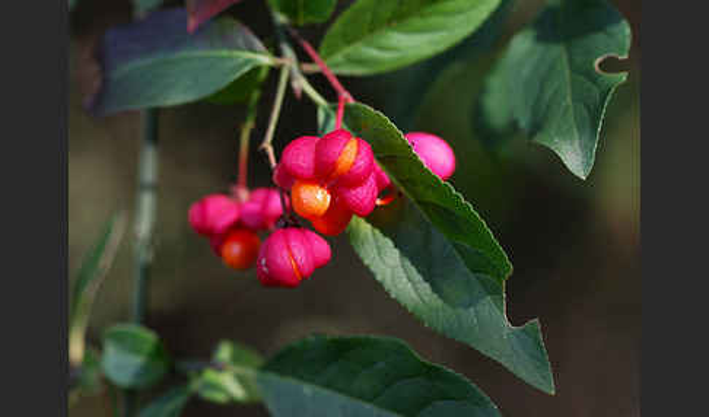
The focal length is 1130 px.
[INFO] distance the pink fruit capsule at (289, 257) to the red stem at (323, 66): 0.042 meters.
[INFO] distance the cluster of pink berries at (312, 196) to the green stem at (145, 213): 0.088 meters.
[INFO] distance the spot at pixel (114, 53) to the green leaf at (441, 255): 0.086 meters.
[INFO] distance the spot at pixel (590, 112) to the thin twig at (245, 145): 0.078 meters.
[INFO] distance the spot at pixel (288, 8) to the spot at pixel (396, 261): 0.059 meters.
